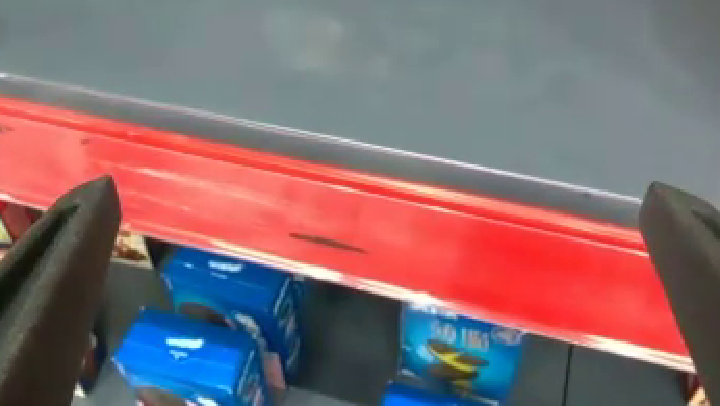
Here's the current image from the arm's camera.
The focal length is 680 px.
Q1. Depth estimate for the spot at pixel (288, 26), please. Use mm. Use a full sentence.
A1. The distance from the camera to the spot at pixel (288, 26) is 261 mm.

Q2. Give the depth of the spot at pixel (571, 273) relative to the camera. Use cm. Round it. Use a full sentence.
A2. From the viewpoint of this photo, the spot at pixel (571, 273) is 21 cm away.

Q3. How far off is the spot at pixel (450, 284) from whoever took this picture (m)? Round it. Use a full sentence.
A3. In camera coordinates, the spot at pixel (450, 284) has a depth of 0.22 m.

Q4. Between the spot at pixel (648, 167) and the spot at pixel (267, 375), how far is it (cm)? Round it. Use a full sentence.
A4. Taking depth into account, the spot at pixel (267, 375) and the spot at pixel (648, 167) are 41 cm apart.

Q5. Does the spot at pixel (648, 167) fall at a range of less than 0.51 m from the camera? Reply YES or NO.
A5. YES

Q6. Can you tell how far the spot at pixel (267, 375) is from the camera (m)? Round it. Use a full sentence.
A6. Relative to the camera, the spot at pixel (267, 375) sits at a depth of 0.55 m.

